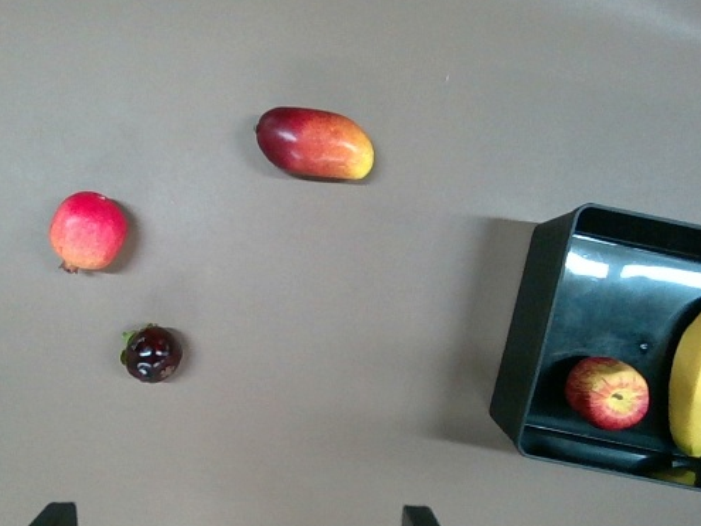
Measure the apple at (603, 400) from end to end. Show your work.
Actual size ≈ 7.0 cm
Edges: (592, 424), (623, 362)
Apparent size = √((623 - 592)² + (424 - 362)²) = 69 px
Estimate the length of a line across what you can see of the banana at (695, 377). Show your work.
Actual size ≈ 14.6 cm
Edges: (695, 319), (695, 457)
Apparent size = 457 - 319 = 138 px
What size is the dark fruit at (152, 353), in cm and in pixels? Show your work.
Actual size ≈ 6.2 cm
Edges: (122, 353), (181, 353)
Apparent size = 181 - 122 = 59 px
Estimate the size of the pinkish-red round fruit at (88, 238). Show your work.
Actual size ≈ 7.8 cm
Edges: (88, 192), (88, 270)
Apparent size = 270 - 192 = 78 px
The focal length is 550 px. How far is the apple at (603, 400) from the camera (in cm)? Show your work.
Depth = focal length · actual size / apparent size = 550 · 7.0 / 69 = 55.8 cm
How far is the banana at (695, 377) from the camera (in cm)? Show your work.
Depth = focal length · actual size / apparent size = 550 · 14.6 / 138 = 58.2 cm
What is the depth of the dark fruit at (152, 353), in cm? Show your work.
Depth = focal length · actual size / apparent size = 550 · 6.2 / 59 = 57.8 cm
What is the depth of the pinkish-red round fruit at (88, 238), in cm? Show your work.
Depth = focal length · actual size / apparent size = 550 · 7.8 / 78 = 55.0 cm
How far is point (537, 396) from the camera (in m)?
0.611
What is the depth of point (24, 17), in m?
0.580
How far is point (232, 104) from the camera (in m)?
0.586
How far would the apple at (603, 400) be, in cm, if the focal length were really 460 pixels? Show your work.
Depth = focal length · actual size / apparent size = 460 · 7.0 / 69 = 46.7 cm
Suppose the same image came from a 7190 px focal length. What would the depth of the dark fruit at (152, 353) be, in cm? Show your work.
Depth = focal length · actual size / apparent size = 7190 · 6.2 / 59 = 755.6 cm
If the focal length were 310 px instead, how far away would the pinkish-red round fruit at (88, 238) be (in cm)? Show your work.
Depth = focal length · actual size / apparent size = 310 · 7.8 / 78 = 31.0 cm
